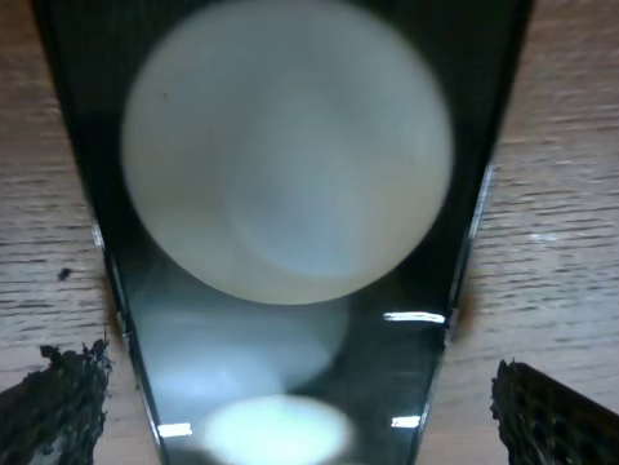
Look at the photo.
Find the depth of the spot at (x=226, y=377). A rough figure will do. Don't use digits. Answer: one hundred three millimetres
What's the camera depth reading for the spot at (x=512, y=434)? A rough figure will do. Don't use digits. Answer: ninety-six millimetres
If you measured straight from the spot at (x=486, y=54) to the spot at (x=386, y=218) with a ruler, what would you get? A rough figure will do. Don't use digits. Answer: thirty-three millimetres
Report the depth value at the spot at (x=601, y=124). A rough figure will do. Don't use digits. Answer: seventy-seven millimetres
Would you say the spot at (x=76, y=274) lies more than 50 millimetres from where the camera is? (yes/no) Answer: yes
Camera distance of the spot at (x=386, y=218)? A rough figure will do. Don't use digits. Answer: eighty-one millimetres
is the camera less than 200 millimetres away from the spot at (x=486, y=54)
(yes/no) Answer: yes
